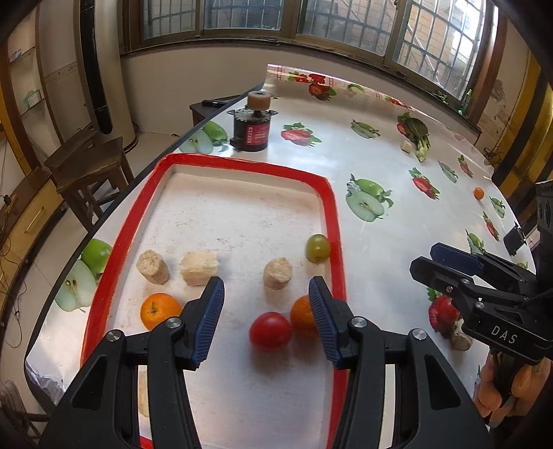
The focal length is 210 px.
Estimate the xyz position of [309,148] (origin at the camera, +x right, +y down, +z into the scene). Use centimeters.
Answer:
(7.6, -13.5, 34.5)

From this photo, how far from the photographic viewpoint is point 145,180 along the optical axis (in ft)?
0.768

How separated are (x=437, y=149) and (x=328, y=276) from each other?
59.2 centimetres

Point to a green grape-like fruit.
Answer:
(317,247)

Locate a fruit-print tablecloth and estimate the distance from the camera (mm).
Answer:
(380, 242), 239 mm

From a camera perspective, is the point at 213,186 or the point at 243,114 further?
the point at 243,114

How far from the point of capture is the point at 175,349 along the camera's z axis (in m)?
0.065

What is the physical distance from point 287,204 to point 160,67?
172.8 cm

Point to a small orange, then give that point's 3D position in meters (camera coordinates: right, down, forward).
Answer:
(301, 313), at (0.028, 0.067, 0.154)

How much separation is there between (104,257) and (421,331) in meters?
0.261

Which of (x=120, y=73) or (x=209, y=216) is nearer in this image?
(x=209, y=216)

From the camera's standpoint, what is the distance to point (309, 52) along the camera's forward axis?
0.915 metres

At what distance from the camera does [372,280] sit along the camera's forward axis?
0.207 m

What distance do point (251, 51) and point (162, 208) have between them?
1.316 metres

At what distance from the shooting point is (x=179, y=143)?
11.61 inches

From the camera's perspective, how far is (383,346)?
0.060 metres

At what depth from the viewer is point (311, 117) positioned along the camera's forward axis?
42.8 centimetres

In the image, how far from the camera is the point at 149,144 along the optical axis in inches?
63.82

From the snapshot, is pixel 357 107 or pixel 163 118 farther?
pixel 163 118

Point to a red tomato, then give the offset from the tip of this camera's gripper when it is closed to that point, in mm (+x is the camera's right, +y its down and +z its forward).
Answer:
[270, 331], offset (4, 41, 12)

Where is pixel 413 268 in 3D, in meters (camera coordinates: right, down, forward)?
(0.110, 0.031, 0.128)
